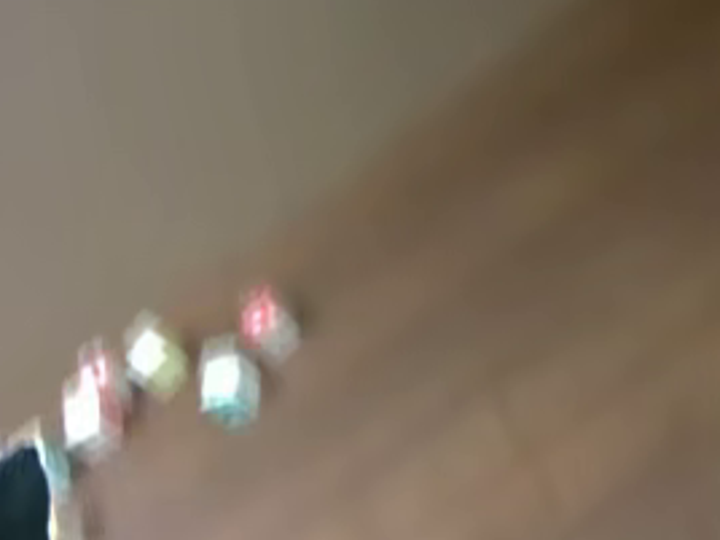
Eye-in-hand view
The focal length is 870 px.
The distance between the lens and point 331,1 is 68.7 centimetres.
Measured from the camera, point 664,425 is 48.5 centimetres away.
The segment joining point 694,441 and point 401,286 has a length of 25.4 centimetres.
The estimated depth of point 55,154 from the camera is 68.4 centimetres.
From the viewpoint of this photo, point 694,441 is 47.0 centimetres away.
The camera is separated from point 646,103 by 64.2 centimetres.
